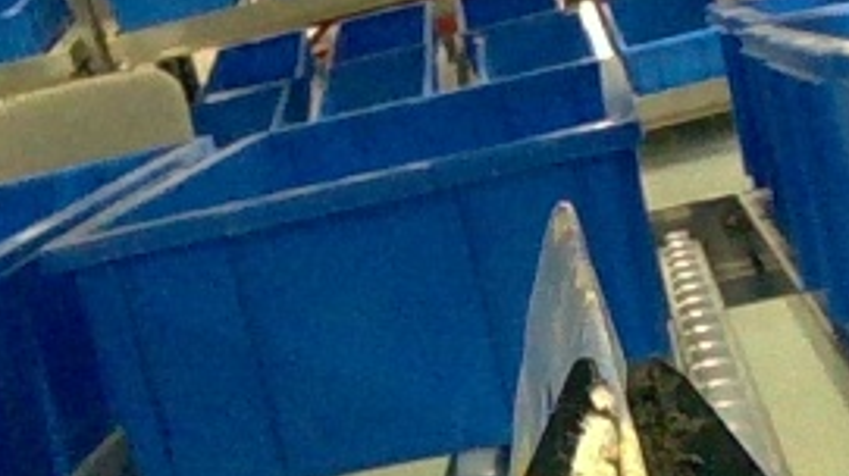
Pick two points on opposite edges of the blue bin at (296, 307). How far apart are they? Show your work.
Physical size: about 31.5 cm
Endpoints: (97, 353), (647, 228)
Apparent size = sqrt((647 - 97)^2 + (353 - 228)^2) = 564 px
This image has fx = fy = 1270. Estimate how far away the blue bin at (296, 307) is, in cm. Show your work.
Depth = focal length * physical size / apparent size = 1270 * 31.5 / 564 = 70.9 cm
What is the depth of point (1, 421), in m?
0.687
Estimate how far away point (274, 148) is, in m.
1.049
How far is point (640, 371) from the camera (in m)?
0.094
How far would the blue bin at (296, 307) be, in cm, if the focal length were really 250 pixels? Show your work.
Depth = focal length * physical size / apparent size = 250 * 31.5 / 564 = 14.0 cm
